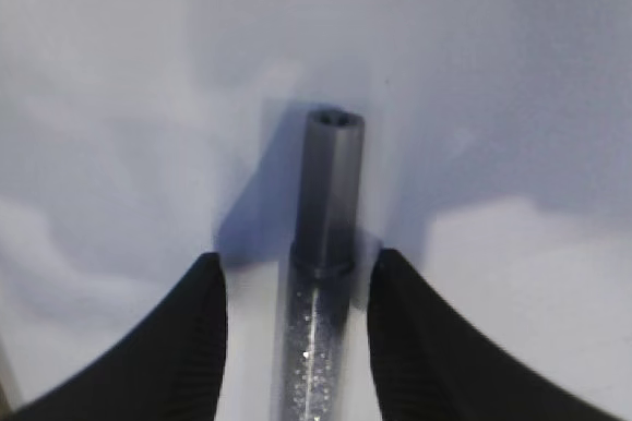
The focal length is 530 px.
<question>How far is the silver glitter glue stick seen at [319, 349] laterally from where the fingertips are in inches? Leave out the unit. Positive means right.</question>
<answer>+0.2</answer>
<question>Robot, how far up or down in your own frame do you need to shift to line up with the silver glitter glue stick seen at [319, 349] in inches? Leave out the unit. Positive means up.</question>
<answer>-0.6</answer>
